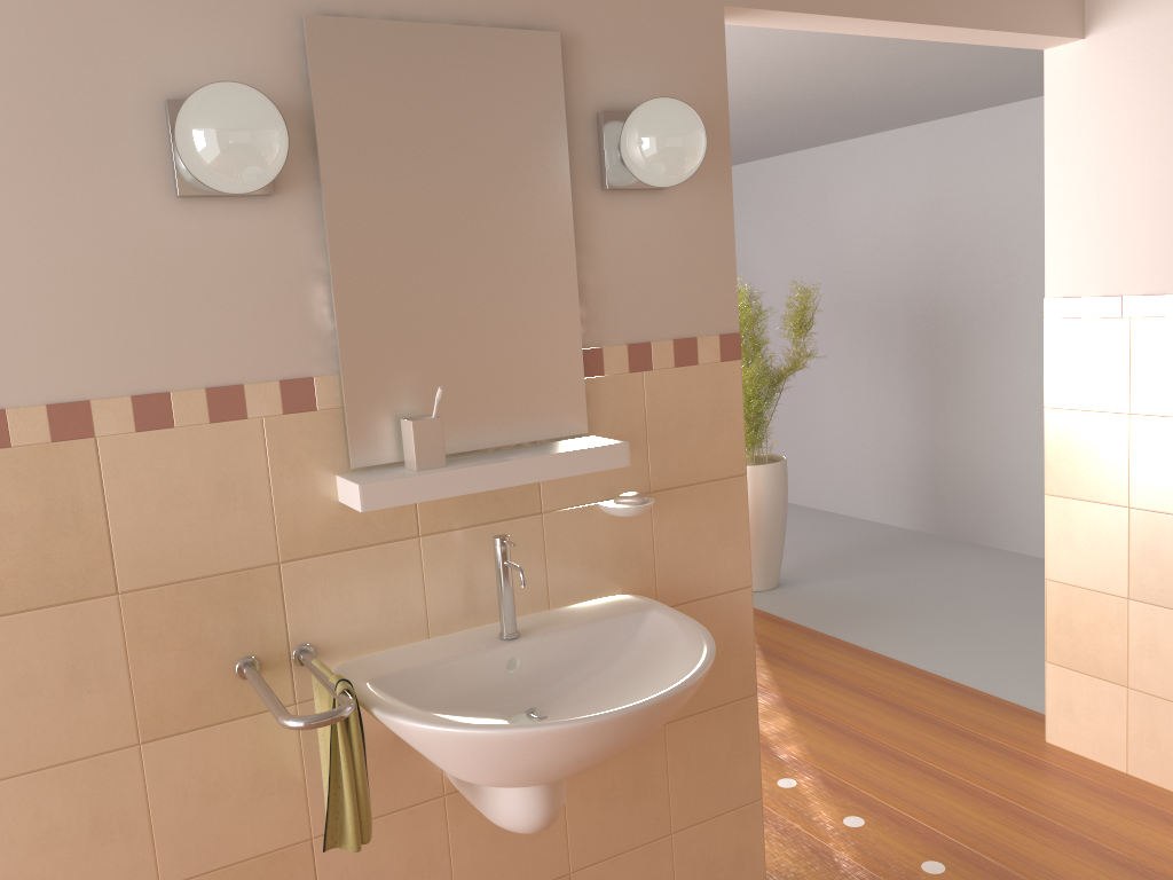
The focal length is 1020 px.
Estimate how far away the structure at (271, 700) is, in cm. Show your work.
Edge pixels: (236, 665), (353, 709)
True span ≈ 21.0 cm
Span in the image = √((353 - 236)² + (709 - 665)²) = 125 px
Distance = focal length · true span / span in the image = 1020 · 21.0 / 125 = 171.4 cm
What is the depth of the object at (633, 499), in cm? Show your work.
Edge pixels: (614, 498), (648, 498)
True span ≈ 7.2 cm
Span in the image = 648 - 614 = 34 px
Distance = focal length · true span / span in the image = 1020 · 7.2 / 34 = 216.0 cm
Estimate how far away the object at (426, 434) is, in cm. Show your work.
Edge pixels: (437, 388), (441, 467)
True span ≈ 14.5 cm
Span in the image = √((441 - 437)² + (467 - 388)²) = 79 px
Distance = focal length · true span / span in the image = 1020 · 14.5 / 79 = 187.2 cm
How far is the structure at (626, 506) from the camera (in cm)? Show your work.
Edge pixels: (598, 504), (654, 502)
True span ≈ 11.7 cm
Span in the image = √((654 - 598)² + (504 - 502)²) = 56 px
Distance = focal length · true span / span in the image = 1020 · 11.7 / 56 = 213.1 cm
